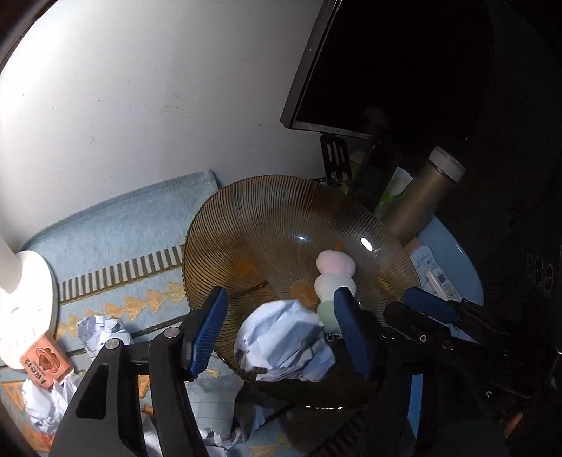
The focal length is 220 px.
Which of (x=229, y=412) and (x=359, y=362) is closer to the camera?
(x=359, y=362)

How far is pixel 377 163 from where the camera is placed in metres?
0.272

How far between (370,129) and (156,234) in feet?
0.960

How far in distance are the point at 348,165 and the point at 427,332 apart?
12.44 inches

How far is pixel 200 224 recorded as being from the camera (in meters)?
0.189

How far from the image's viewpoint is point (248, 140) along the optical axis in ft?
0.930

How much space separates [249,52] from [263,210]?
7.99 inches

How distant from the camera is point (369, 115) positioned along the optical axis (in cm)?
19.8

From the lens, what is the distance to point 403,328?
0.401 feet

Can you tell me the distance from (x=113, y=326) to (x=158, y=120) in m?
0.212

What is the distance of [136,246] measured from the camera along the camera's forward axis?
22.2 centimetres

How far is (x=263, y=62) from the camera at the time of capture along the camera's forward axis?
0.199 m

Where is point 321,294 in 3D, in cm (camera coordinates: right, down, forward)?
(4.9, 6.9, 24.0)

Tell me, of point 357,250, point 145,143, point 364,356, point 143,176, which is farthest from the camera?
point 357,250

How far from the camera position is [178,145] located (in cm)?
22.9

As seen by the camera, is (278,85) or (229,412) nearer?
(229,412)

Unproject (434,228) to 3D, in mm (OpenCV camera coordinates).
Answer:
(322, -13, 360)

